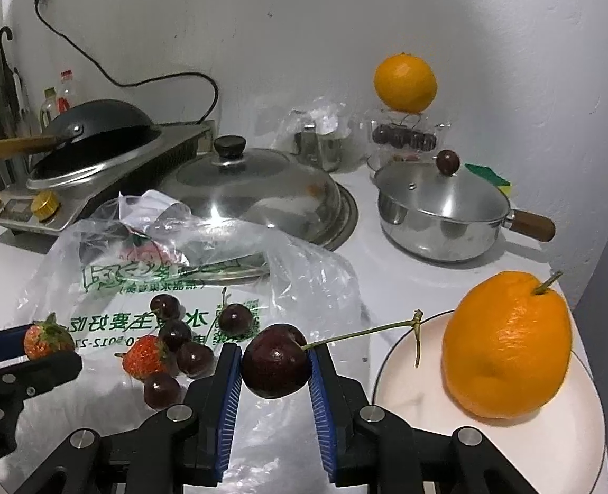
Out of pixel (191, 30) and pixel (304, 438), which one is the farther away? pixel (191, 30)
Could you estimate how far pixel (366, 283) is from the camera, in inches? roughly 12.5 inches
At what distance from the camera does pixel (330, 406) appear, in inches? roughly 3.2 inches
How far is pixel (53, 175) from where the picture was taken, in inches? roughly 15.1 inches
